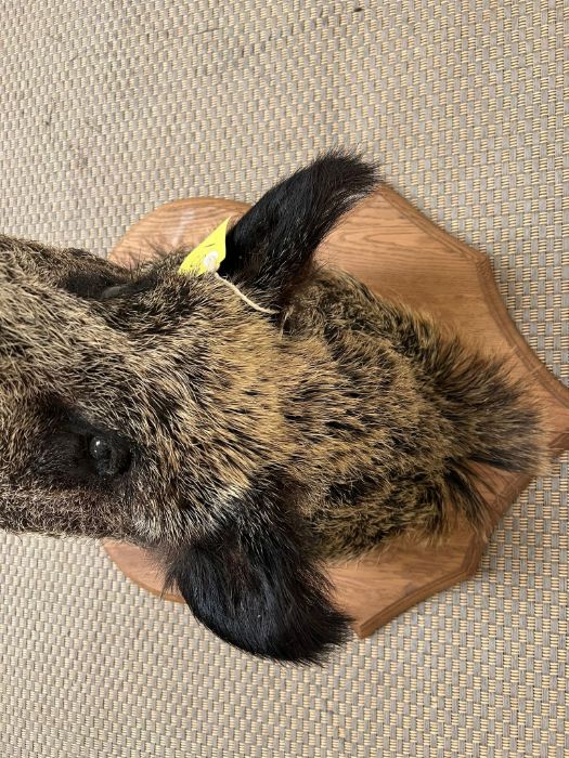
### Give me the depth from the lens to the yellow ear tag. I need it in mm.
about 790mm

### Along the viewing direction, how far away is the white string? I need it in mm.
about 766mm

